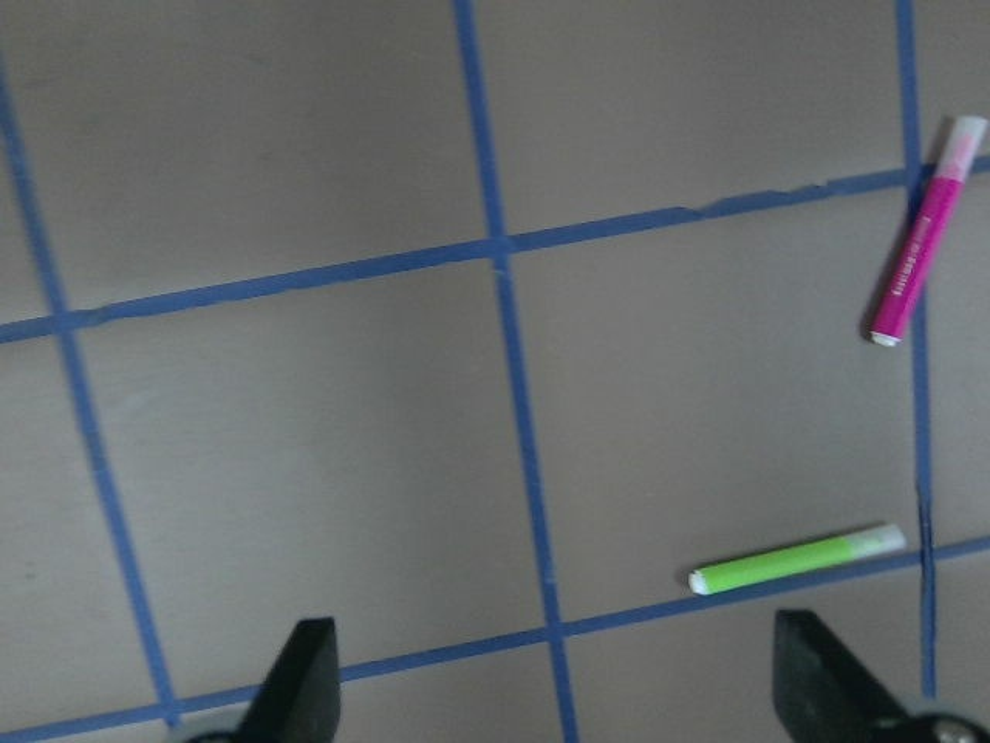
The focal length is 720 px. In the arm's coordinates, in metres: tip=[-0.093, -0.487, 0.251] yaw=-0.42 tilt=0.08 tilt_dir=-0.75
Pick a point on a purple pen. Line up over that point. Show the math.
Purple pen: at (944, 192)
Where the gripper would land: (486, 412)
Error right in the image ≈ 0.259 m
Error up in the image ≈ 0.118 m
Image right, in the arm's axes = (cos(yaw), sin(yaw)) = (cos(-0.42), sin(-0.42)) = (0.913, -0.408)
Image up, in the arm's axes = (-sin(yaw), cos(yaw)) = (0.408, 0.913)
Move = error right × image right + error up × image up = 0.259 × (0.913, -0.408) + 0.118 × (0.408, 0.913) = (0.285, 0.002) m
New position = tip + move = (-0.093, -0.487) + (0.285, 0.002) = (0.192, -0.485) m
Length of the move = √(0.285² + 0.002²) = 0.285 m
Lined up before moving (within 0.02 m)? 0.285 ≥ 0.02, so no
